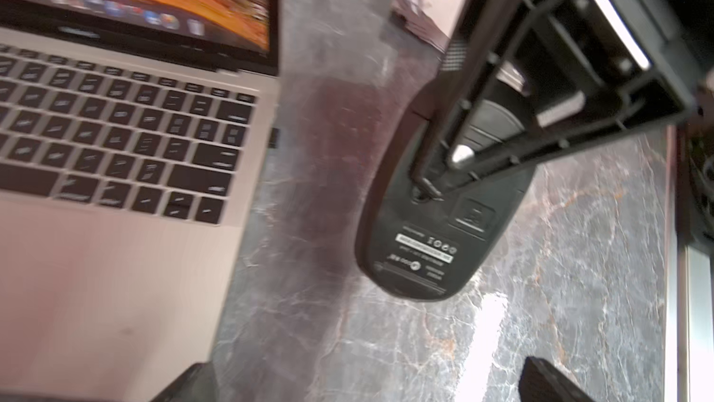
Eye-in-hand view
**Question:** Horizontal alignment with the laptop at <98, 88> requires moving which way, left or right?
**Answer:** Easy: left.

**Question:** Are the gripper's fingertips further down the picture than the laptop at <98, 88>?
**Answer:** Yes.

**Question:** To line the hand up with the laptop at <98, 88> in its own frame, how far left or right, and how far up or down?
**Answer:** The gripper should go 193 millimetres to the left and 48 millimetres up.

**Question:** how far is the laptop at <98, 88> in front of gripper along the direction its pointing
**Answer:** 174 millimetres more.

